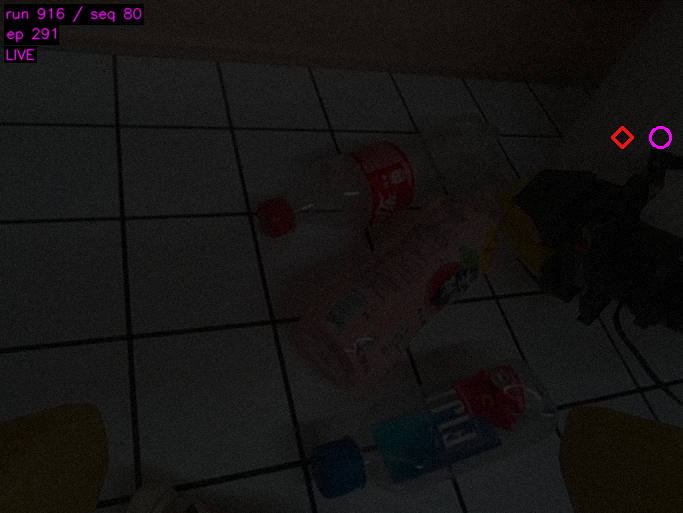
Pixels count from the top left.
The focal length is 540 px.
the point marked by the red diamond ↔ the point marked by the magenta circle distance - 3.2 cm
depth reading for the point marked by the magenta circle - 40.8 cm
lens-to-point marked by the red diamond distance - 43.7 cm
